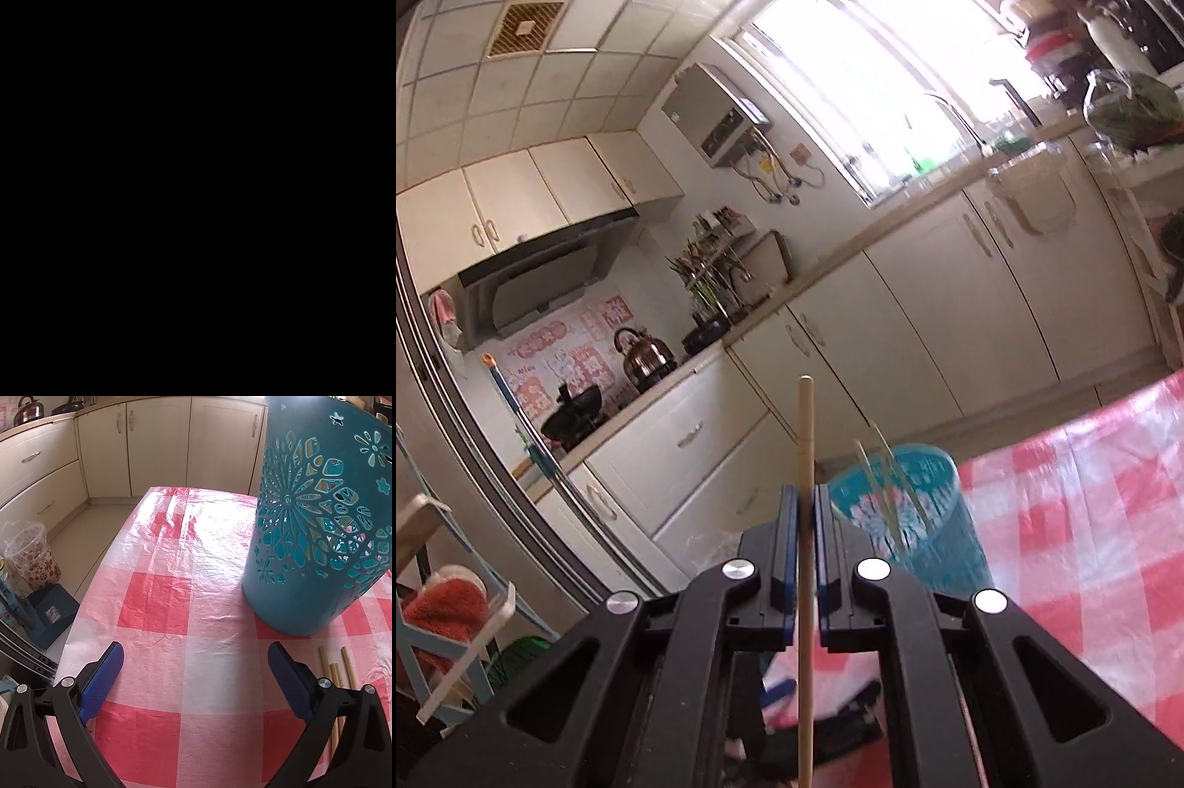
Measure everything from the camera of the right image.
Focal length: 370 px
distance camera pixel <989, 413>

114.7 centimetres.

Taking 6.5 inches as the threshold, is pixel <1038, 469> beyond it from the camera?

Yes.

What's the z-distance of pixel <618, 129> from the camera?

166.6 centimetres.

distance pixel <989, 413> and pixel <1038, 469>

90.6 centimetres.

